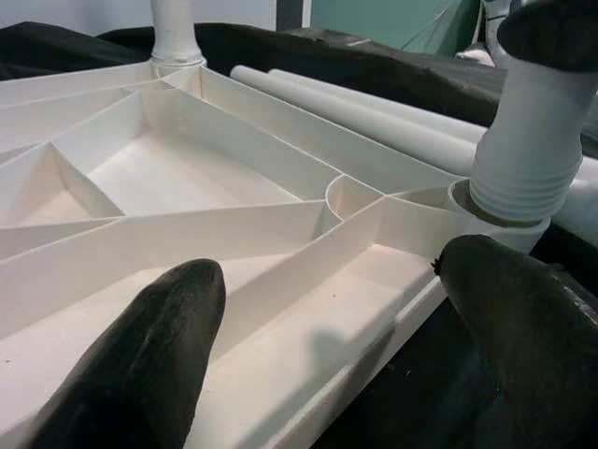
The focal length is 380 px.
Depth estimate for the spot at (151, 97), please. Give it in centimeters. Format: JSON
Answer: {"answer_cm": 30.8}
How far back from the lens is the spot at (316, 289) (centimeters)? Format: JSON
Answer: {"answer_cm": 17.8}
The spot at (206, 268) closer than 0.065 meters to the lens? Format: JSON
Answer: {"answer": false}
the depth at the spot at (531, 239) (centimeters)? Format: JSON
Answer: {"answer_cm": 18.7}
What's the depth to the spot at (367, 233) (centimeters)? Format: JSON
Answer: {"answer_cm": 19.9}
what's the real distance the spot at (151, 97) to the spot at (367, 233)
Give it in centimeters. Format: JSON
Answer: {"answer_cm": 21.8}
